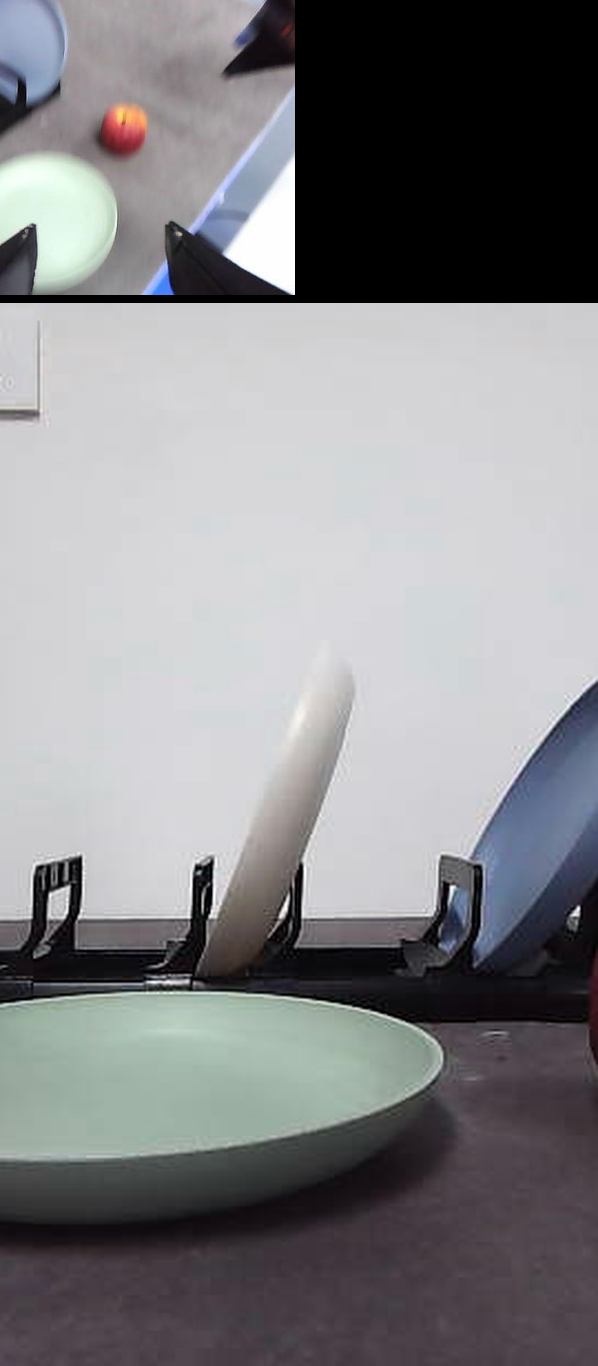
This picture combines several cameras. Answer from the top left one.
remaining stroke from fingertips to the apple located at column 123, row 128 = 0.429 meters
